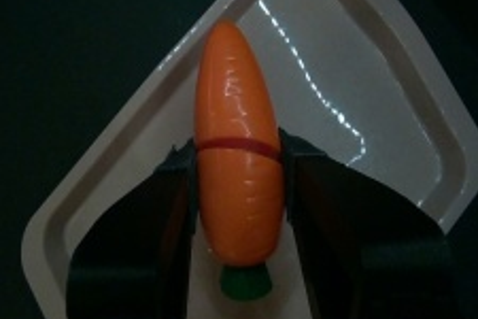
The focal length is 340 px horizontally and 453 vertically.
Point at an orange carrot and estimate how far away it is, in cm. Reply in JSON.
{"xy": [236, 139], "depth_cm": 12.4}
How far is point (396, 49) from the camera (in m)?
0.179
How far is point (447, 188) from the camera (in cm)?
17.3
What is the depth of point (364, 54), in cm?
18.6
